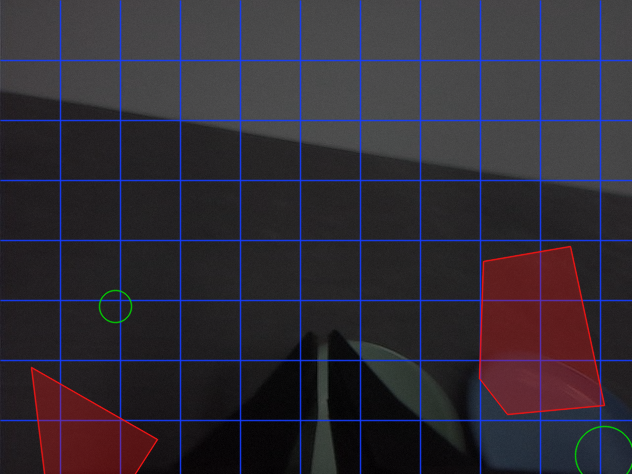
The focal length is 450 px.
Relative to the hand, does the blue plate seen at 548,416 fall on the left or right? right
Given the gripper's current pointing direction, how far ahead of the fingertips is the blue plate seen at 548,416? about 25.4 centimeters
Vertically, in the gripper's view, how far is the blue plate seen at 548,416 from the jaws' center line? down: 25.4 centimeters
